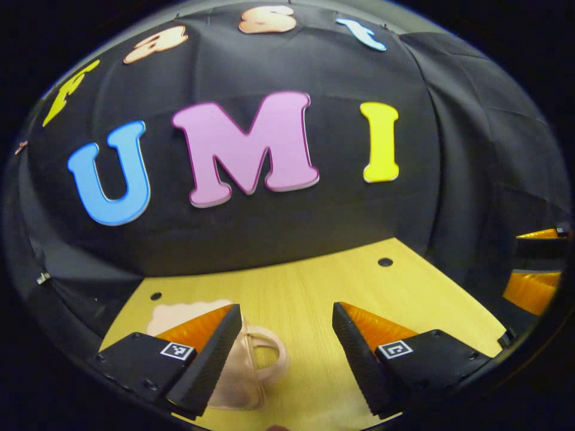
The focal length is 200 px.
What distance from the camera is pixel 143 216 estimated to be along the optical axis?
1.508 ft

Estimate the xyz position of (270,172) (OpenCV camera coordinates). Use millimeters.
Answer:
(-43, -123, 472)

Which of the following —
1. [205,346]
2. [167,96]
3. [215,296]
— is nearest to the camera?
[205,346]

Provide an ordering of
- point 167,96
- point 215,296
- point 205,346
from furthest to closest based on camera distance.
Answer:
point 215,296 → point 167,96 → point 205,346

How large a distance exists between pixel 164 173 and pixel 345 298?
2.037ft

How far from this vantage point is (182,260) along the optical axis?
1.818 ft

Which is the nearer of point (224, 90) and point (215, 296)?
point (224, 90)

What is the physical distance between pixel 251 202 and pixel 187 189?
18.2 centimetres

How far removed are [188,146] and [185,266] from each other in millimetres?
436

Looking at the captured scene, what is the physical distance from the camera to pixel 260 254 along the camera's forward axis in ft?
1.942

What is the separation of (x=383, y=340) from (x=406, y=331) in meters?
0.019

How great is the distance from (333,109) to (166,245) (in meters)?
0.667

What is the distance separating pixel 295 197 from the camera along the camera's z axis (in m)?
0.522

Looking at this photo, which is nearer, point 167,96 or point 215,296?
point 167,96

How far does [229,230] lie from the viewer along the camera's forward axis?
53.5 centimetres

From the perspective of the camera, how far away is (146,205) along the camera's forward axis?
442 mm

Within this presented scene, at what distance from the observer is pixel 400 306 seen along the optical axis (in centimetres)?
37.4

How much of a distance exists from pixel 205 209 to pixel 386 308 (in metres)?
0.568

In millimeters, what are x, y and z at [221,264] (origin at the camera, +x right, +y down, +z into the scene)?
(-218, 184, 585)

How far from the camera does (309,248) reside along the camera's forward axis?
608mm

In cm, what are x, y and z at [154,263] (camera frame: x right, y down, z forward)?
(-47.6, 19.3, 54.4)

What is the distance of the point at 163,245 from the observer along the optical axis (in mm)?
517
